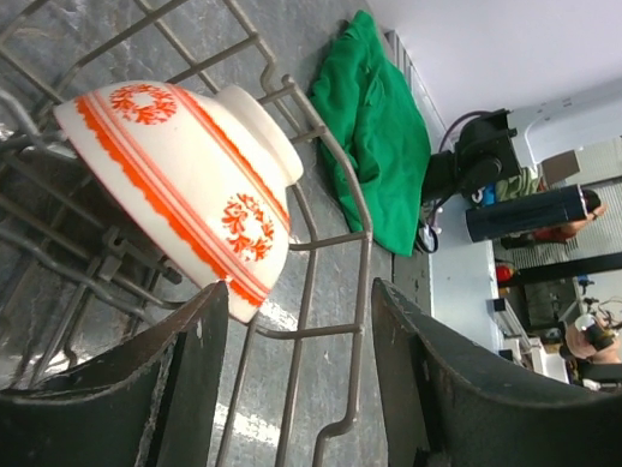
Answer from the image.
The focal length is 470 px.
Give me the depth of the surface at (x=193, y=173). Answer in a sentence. I'd estimate 0.151 meters.
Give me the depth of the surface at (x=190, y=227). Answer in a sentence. I'd estimate 0.150 meters.
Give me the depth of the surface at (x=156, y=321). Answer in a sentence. I'd estimate 0.241 meters.
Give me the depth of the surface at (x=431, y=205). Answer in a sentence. I'd estimate 0.662 meters.
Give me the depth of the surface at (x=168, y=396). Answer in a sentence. I'd estimate 0.084 meters.
